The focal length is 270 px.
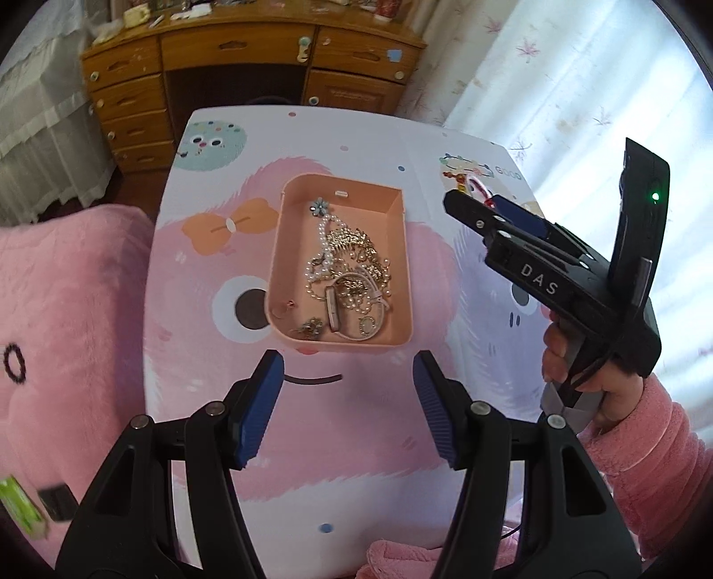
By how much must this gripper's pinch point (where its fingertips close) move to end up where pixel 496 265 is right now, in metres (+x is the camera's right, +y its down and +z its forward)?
(0.080, -0.043, 0.004)

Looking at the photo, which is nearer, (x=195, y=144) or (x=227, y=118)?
(x=195, y=144)

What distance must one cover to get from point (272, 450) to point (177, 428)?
18.0 cm

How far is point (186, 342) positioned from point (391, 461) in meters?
0.233

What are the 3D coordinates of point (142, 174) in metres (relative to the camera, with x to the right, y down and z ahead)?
(-0.953, -0.481, 0.922)

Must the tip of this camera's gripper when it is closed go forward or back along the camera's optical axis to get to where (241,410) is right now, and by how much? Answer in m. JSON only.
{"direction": "back", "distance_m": 0.055}

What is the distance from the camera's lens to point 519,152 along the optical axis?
49.8cm

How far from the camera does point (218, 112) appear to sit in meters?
0.354

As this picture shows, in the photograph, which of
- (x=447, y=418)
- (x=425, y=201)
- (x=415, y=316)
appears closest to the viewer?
(x=447, y=418)

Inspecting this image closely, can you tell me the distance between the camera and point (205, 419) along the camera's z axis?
6.7 cm

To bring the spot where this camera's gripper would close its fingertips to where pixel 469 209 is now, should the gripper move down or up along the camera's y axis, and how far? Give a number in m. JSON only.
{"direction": "up", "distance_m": 0.083}

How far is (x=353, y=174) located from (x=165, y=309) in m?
0.289

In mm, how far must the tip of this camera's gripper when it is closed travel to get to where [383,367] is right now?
150

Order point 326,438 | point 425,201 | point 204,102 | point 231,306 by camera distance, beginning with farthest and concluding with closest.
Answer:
point 204,102 → point 425,201 → point 231,306 → point 326,438

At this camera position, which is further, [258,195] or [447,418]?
[258,195]

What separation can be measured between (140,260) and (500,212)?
62.1 centimetres

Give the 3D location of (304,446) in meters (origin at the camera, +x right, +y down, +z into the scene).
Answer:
(-0.043, 0.155, 0.217)

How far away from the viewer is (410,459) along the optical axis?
23.2 cm

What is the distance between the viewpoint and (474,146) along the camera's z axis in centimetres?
48.7

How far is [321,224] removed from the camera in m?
0.298

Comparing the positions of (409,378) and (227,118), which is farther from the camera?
(227,118)

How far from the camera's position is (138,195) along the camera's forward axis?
0.903 meters

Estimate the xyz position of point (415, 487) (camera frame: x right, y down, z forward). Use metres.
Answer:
(0.069, 0.219, 0.220)

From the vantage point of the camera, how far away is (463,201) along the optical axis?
17.4 centimetres

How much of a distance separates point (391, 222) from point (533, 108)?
0.500 meters

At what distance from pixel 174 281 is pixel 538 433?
0.309 m

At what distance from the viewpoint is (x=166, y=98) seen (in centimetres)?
63.7
